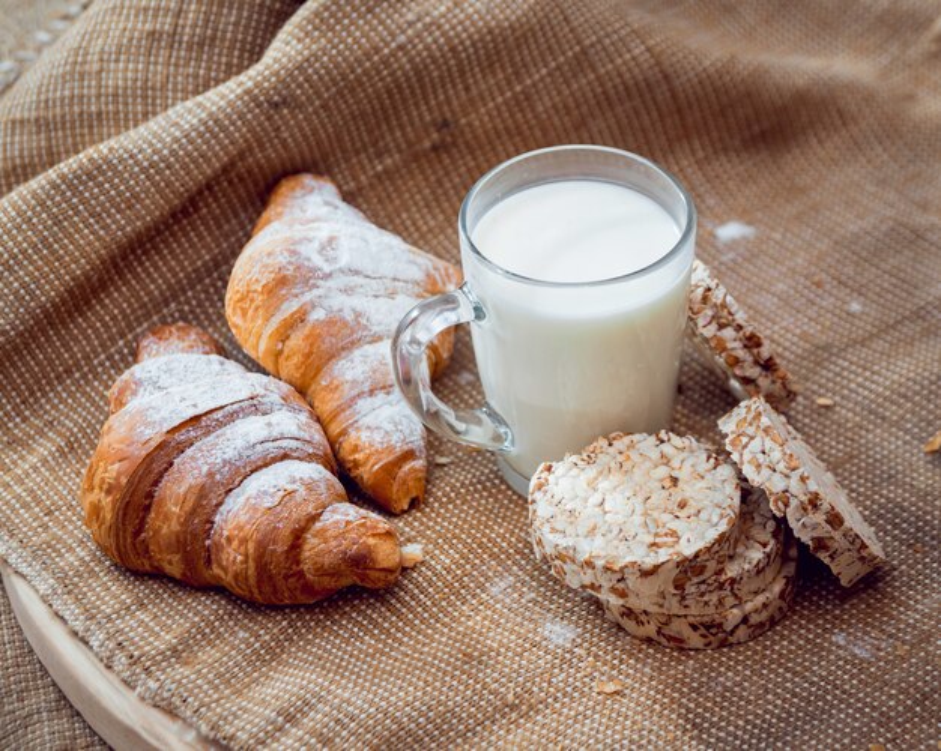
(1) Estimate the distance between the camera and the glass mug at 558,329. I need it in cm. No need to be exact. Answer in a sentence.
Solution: From where the picture was taken, the glass mug at 558,329 is about 56 centimetres away.
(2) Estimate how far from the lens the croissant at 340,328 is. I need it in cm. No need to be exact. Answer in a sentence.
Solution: Along the camera's viewing axis, the croissant at 340,328 is 64 centimetres out.
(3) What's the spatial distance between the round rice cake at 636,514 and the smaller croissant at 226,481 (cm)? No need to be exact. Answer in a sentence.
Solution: A string stretched from the round rice cake at 636,514 to the smaller croissant at 226,481 would measure 14 centimetres.
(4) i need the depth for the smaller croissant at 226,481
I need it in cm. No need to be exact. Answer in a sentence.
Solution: The smaller croissant at 226,481 sits 58 centimetres from the camera.
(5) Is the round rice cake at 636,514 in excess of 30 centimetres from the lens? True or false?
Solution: True
